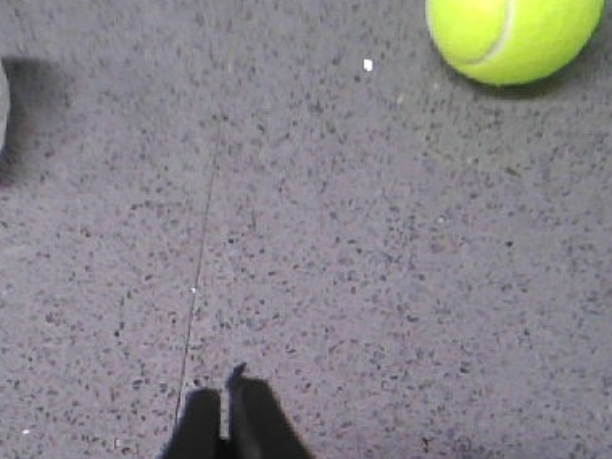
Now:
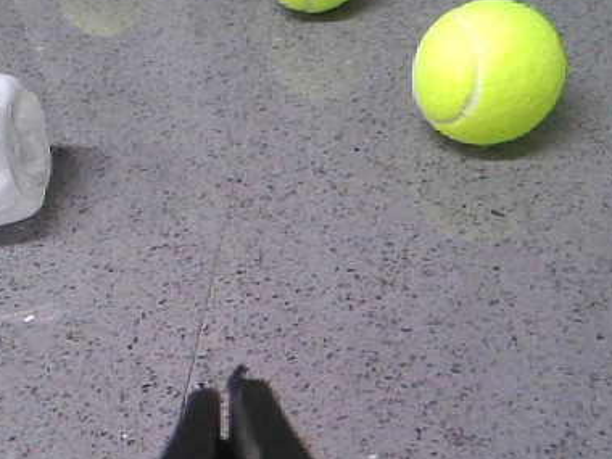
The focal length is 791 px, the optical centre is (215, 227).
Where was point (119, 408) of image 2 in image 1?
[111, 409]
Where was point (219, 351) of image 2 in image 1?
[214, 341]
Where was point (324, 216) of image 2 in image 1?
[322, 170]
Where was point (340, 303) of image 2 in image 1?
[342, 284]
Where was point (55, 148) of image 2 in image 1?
[10, 65]
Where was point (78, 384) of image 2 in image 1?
[63, 378]
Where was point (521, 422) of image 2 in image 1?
[530, 433]
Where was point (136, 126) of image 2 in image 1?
[102, 35]
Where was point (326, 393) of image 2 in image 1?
[329, 395]
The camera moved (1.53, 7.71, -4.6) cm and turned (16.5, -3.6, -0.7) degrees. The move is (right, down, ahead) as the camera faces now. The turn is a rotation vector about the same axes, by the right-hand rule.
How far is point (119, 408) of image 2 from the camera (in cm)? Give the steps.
In image 1: (111, 409)
Lens distortion: small
Without the rotation = (111, 409) rotated by (-16.5, 3.6, 0.7) degrees = (148, 670)
Shift in y = 670 - 408 = 262 px
Pixels from centre = 670 - 227 = 443 px
Depth = (focal length * move down - pixels from centre * move ahead) / shift = (791 * 7.71 - 443 * (-4.6)) / 262 = (6098.61 - (-2037.8)) / 262 = 8136.41 / 262 = 31.1 cm
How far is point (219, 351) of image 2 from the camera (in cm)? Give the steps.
In image 1: (214, 341)
Lens distortion: small
Without the rotation = (214, 341) rotated by (-16.5, 3.6, 0.7) degrees = (263, 592)
Shift in y = 592 - 351 = 241 px
Pixels from centre = 592 - 227 = 365 px
Depth = (focal length * move down - pixels from centre * move ahead) / shift = (791 * 7.71 - 365 * (-4.6)) / 241 = (6098.61 - (-1679)) / 241 = 7777.61 / 241 = 32.3 cm
